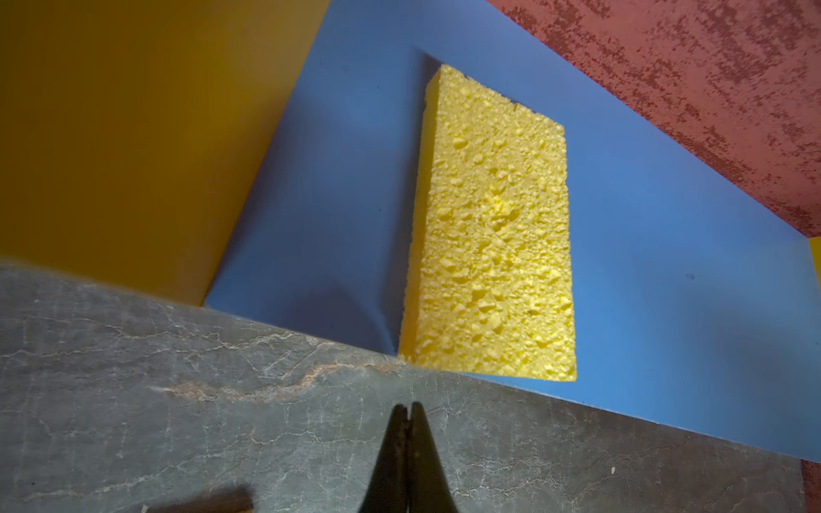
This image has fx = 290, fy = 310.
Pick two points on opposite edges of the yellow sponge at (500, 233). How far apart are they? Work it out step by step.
Physical size: about 11.8 cm
Opposite edges: (486, 374), (514, 103)
Size in the image = sqrt((514 - 486)^2 + (374 - 103)^2) = 272 px
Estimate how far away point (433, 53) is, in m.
0.15
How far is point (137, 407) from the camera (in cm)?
18.7
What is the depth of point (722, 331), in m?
0.20
